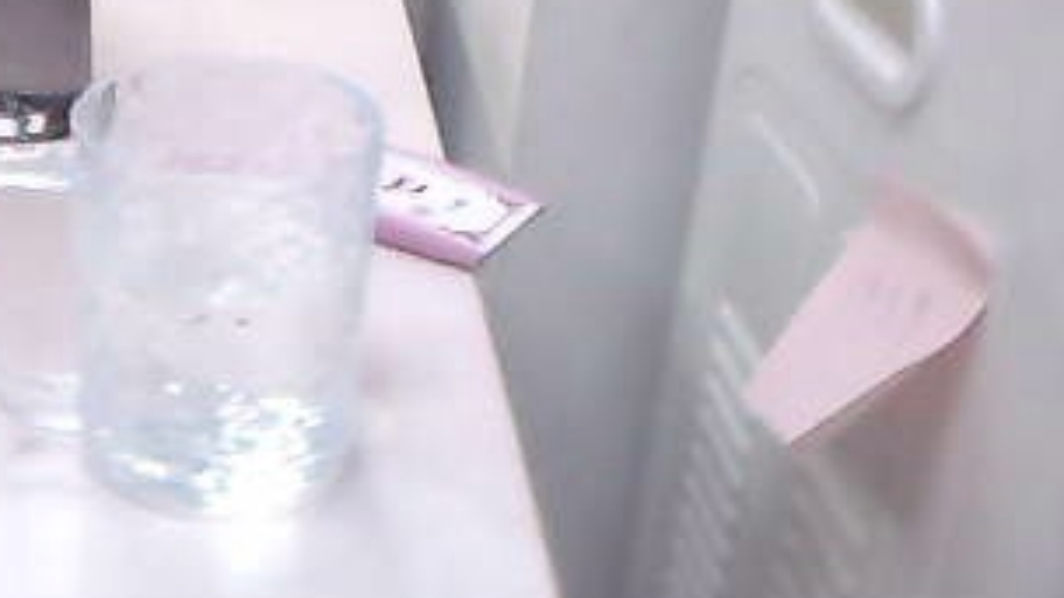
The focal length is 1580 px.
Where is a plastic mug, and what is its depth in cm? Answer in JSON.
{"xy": [222, 389], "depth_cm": 37.2}
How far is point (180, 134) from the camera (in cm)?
42.5
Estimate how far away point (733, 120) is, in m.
0.573
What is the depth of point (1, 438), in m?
0.426
